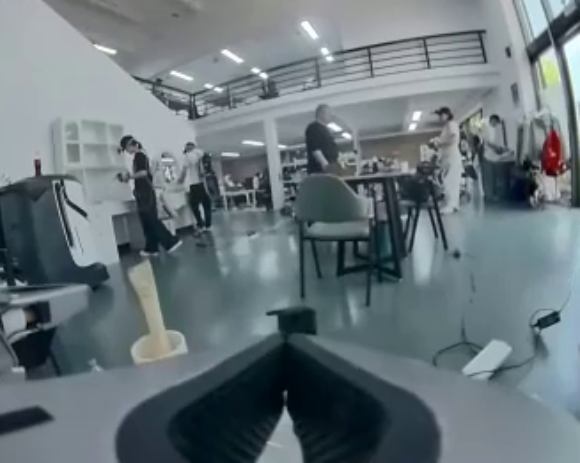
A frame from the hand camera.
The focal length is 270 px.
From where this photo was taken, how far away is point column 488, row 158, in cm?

~439.1 cm

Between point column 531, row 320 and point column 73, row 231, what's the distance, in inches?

~126.5 in

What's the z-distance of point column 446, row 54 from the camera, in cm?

~471.7 cm

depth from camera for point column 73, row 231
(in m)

~1.921 m

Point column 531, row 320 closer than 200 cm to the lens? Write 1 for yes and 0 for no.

1

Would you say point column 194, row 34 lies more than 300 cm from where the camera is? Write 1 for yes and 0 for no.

1

